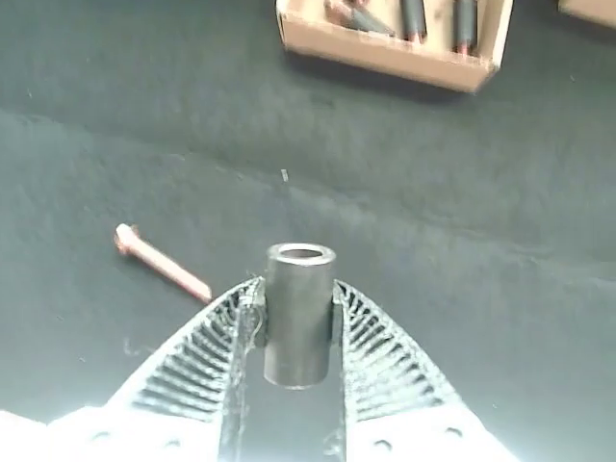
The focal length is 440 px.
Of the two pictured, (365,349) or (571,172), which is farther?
(571,172)

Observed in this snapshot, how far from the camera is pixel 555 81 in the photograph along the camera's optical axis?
331mm

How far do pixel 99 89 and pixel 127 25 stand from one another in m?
0.057

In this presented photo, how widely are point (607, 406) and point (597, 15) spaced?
0.913ft

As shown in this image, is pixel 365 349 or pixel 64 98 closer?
pixel 365 349

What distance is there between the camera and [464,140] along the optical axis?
1.072 feet

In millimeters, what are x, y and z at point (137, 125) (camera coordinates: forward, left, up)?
(336, 127, 76)

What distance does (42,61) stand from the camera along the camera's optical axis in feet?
1.134

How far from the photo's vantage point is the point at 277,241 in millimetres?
320

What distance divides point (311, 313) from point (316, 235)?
0.203 metres

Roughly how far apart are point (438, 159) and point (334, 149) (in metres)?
0.077

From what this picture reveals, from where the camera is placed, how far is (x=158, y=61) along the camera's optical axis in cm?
34.5

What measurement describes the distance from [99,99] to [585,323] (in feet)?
1.274

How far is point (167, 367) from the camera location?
0.093 meters

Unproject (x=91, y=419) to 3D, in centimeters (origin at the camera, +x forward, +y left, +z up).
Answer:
(7.7, 3.7, -3.4)

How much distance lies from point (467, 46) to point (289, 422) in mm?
296

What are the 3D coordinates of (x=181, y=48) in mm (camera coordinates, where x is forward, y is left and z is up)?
(346, 96, 139)

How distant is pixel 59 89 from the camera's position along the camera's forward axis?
1.118 ft

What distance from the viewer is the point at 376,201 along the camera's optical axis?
0.322m

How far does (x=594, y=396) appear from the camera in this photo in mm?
289

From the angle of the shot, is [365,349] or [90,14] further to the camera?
[90,14]
